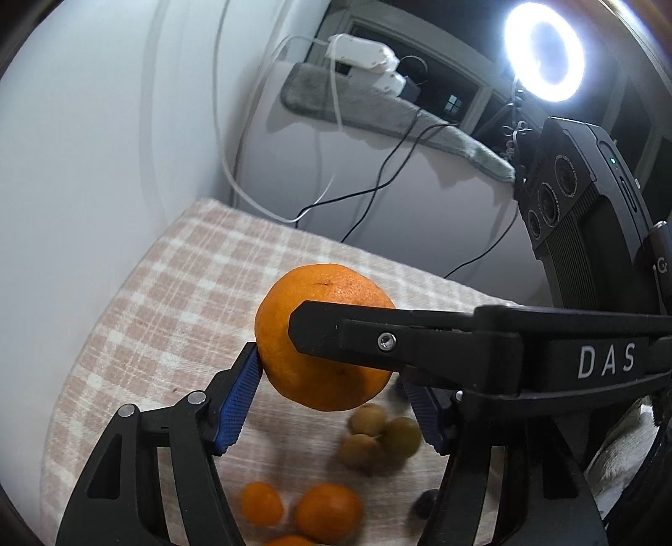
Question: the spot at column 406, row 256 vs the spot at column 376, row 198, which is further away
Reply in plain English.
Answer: Out of the spot at column 406, row 256 and the spot at column 376, row 198, the one further from the camera is the spot at column 406, row 256.

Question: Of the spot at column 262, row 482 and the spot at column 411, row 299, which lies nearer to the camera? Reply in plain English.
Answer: Between the spot at column 411, row 299 and the spot at column 262, row 482, the nearer to the camera turns out to be the spot at column 262, row 482.

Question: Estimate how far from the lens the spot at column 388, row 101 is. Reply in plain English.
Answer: As far as I can tell, the spot at column 388, row 101 is 31.8 centimetres from the camera.

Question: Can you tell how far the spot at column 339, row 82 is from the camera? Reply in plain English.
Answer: As far as I can tell, the spot at column 339, row 82 is 30.3 centimetres from the camera.

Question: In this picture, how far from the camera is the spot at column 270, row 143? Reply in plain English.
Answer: The z-distance from the camera to the spot at column 270, row 143 is 37.8 centimetres.

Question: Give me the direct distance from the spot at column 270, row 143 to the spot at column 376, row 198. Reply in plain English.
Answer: Measured point to point, the spot at column 270, row 143 and the spot at column 376, row 198 are 20.8 centimetres apart.

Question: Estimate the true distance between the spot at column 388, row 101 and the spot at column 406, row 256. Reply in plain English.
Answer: distance from the spot at column 388, row 101 to the spot at column 406, row 256 is roughly 30.8 centimetres

